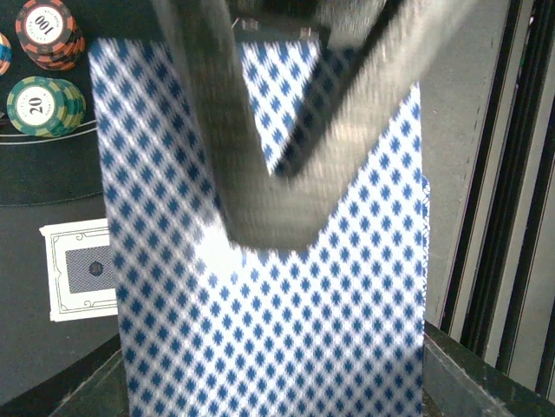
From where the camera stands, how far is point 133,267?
6.3cm

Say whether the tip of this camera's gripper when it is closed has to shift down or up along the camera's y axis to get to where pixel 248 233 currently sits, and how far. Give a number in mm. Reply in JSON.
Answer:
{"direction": "up", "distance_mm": 29}

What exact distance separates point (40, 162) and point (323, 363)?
261mm

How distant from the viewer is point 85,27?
0.245 m

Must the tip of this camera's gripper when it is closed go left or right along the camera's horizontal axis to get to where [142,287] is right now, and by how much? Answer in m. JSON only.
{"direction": "left", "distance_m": 0.026}

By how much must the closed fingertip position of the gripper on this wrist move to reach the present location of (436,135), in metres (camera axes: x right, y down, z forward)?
(0.112, -0.086, 0.145)

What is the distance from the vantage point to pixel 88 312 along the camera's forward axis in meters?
0.223

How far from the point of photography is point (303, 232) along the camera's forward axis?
65 millimetres

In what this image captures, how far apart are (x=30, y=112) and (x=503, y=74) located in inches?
12.96

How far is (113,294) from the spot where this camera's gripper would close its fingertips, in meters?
0.168

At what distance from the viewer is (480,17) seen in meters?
0.242

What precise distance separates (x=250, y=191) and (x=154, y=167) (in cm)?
1.8

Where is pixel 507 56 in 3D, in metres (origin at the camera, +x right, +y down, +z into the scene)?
(0.165, -0.111, 0.242)

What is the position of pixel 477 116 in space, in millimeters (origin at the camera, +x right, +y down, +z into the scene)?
(142, -67, 241)

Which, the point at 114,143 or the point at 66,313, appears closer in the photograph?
the point at 114,143

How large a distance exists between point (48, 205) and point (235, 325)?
0.781 ft

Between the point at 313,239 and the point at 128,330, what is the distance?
3.9 cm

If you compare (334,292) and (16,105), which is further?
(16,105)

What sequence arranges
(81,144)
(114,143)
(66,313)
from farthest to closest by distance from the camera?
(81,144) > (66,313) > (114,143)

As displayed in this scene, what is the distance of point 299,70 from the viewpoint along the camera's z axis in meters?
0.065

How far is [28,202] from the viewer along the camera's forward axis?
0.243m

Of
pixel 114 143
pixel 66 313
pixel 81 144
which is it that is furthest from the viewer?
pixel 81 144

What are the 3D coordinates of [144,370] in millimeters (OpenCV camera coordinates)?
(-26, 31, 65)

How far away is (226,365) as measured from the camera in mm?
67

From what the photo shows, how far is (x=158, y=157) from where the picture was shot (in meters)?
0.061

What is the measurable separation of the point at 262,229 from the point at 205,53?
3.1cm

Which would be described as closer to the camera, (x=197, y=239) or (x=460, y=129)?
(x=197, y=239)
